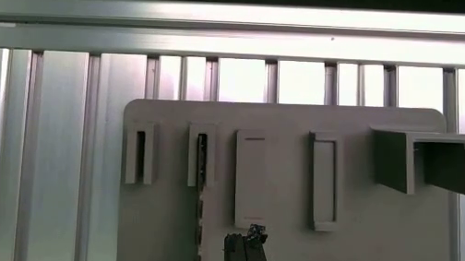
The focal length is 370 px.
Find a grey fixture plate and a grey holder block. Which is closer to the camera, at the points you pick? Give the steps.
Grey fixture plate: at (303, 182), depth ≈ 23.0 cm
Grey holder block: at (448, 154), depth ≈ 20.8 cm
Depths: 20.8 < 23.0
Closer: grey holder block
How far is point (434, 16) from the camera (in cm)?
24.5
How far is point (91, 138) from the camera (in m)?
0.239
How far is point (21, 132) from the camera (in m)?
0.238
